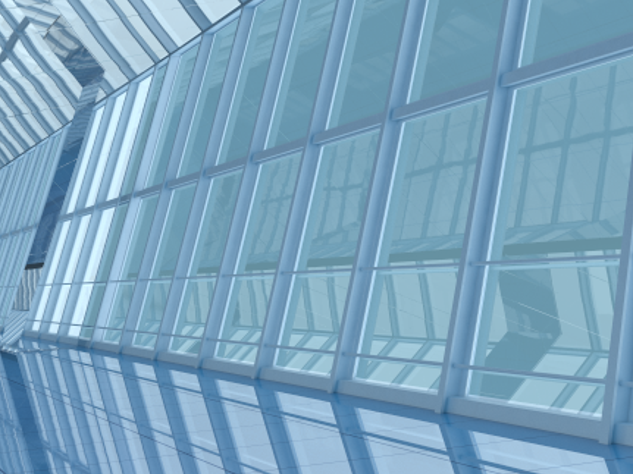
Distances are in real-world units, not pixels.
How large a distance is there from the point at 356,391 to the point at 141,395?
2199 mm

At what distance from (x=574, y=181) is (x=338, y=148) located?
9.33 m

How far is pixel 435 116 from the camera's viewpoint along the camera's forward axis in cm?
3513

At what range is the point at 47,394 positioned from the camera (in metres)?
12.5

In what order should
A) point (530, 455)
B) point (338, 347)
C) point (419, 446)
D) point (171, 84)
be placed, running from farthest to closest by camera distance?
point (171, 84) → point (338, 347) → point (419, 446) → point (530, 455)

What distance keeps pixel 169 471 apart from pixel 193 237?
31.7ft

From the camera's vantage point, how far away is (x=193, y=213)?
16.8 meters

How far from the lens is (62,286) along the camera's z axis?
67.7ft

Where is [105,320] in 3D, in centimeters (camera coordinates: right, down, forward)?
(-323, 117, 2037)

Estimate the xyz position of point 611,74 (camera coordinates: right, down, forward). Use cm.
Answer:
(960, -512, 4063)

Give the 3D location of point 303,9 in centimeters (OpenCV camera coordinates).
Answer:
(-40, -630, 3538)

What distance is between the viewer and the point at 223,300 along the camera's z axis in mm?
14794

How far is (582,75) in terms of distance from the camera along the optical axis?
131 feet

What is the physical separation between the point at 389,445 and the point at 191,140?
27.5 m

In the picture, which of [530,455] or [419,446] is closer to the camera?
[530,455]

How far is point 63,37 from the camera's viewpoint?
16213mm

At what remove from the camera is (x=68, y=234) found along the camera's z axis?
67.8 ft

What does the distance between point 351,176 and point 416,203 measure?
2198 mm

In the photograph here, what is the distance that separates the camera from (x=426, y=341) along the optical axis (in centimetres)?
3348

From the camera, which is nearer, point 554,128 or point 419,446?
point 419,446

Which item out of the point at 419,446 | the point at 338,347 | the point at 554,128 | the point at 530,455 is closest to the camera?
the point at 530,455

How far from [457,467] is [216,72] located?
29649 millimetres
